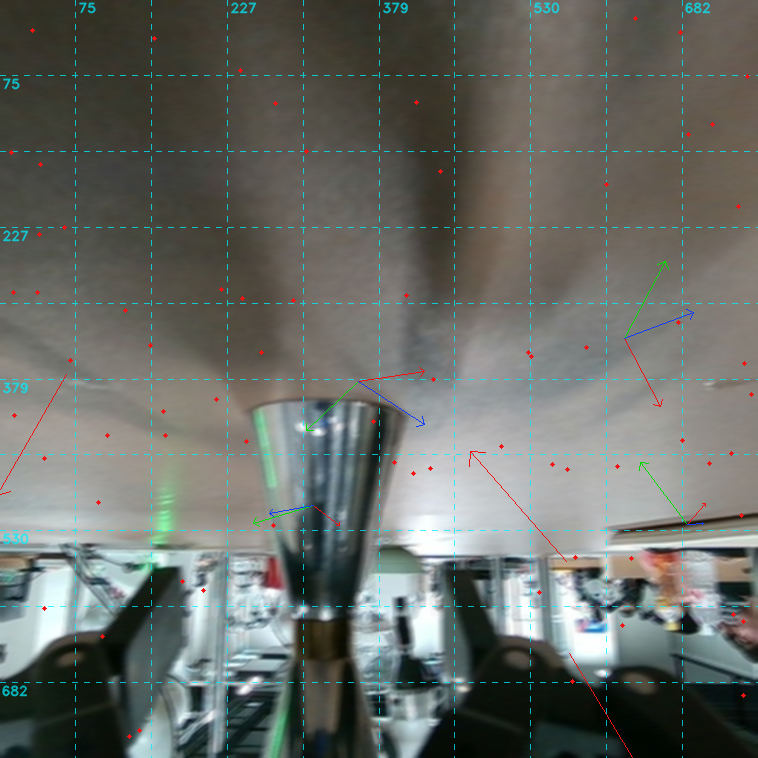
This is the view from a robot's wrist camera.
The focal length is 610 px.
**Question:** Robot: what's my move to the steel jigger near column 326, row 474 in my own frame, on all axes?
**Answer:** 0.2 in right; 1.8 in up; 0.9 in back

